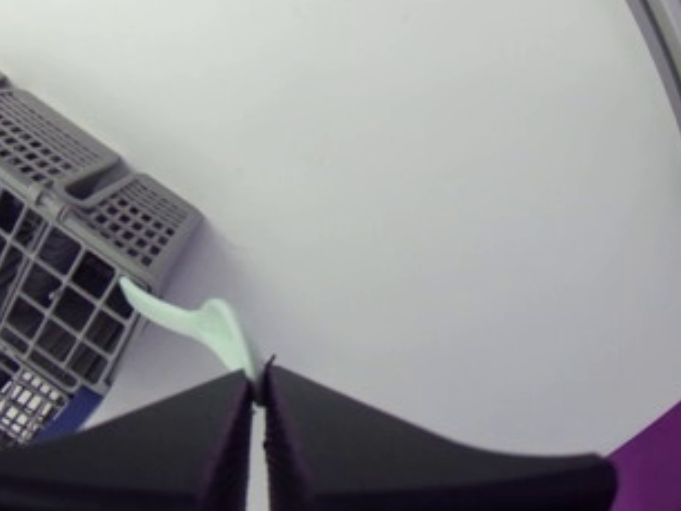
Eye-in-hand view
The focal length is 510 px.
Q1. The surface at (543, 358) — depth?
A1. 0.354 m

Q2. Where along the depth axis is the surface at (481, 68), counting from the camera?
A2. 0.286 m

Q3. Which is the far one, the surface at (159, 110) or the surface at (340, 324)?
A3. The surface at (340, 324)

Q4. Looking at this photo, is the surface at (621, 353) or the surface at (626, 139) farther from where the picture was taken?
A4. The surface at (621, 353)

